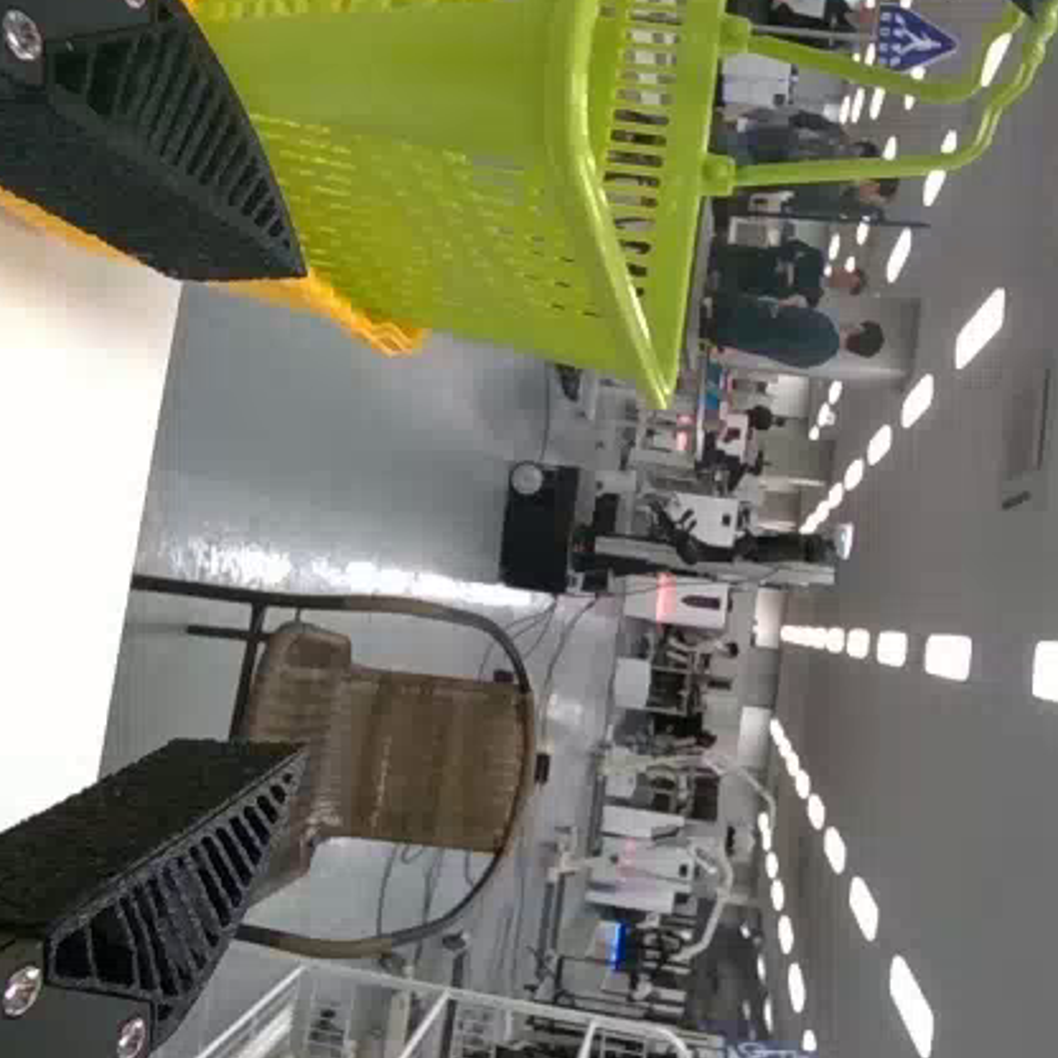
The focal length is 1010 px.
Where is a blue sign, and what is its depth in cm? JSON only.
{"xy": [909, 41], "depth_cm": 591.0}
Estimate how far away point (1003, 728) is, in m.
5.54
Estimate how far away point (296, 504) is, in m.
2.44
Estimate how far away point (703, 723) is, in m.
9.25
